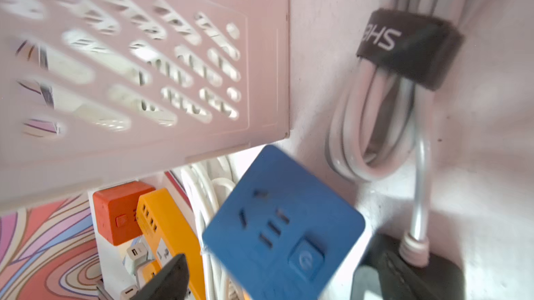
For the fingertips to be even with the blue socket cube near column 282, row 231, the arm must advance 2.7 cm.
